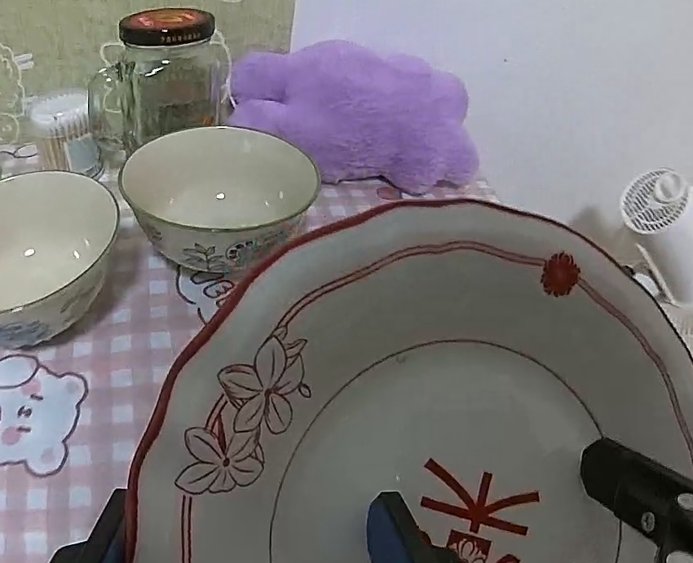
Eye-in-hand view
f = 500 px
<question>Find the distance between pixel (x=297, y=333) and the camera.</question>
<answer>~118 millimeters.</answer>
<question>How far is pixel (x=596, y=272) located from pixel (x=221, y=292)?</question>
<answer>~243 millimeters.</answer>
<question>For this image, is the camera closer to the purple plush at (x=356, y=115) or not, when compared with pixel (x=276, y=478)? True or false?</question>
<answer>False.</answer>
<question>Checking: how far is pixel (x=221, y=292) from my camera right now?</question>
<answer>~323 millimeters.</answer>
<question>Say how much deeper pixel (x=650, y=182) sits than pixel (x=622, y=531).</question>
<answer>~373 millimeters.</answer>
